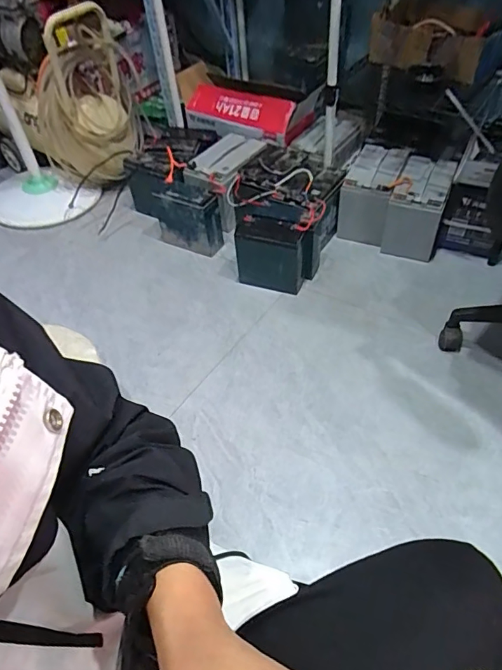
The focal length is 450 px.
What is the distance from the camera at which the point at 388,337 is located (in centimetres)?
119.2

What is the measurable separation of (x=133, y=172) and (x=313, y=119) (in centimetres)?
59.1

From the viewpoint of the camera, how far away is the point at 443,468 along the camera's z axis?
884mm

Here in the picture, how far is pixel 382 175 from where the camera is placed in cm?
143.2

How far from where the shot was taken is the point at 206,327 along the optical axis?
1286 mm

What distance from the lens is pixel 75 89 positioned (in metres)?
1.605

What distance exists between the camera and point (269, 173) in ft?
4.788

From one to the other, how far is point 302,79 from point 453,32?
0.511m

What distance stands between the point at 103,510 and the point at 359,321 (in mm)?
1054

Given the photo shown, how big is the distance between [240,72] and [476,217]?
1039mm

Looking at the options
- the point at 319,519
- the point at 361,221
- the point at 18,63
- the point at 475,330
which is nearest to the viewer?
the point at 319,519

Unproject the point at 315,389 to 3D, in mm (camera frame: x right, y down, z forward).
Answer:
(162, 145, 1094)

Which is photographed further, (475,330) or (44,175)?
(44,175)

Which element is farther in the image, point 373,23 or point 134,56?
point 134,56

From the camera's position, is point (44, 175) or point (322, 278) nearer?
point (322, 278)

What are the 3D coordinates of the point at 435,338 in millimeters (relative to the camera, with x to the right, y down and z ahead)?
(474, 21, 1143)

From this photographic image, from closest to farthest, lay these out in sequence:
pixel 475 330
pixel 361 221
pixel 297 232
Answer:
pixel 475 330 < pixel 297 232 < pixel 361 221

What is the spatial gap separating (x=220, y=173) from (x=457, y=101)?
25.87 inches

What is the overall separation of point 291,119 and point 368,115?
24.7 cm

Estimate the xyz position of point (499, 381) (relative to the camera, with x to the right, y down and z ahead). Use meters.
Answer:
(0.601, 0.118, 1.048)

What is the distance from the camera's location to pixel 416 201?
132.3 cm

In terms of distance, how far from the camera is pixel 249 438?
3.228ft

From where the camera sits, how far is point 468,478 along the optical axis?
0.858 metres
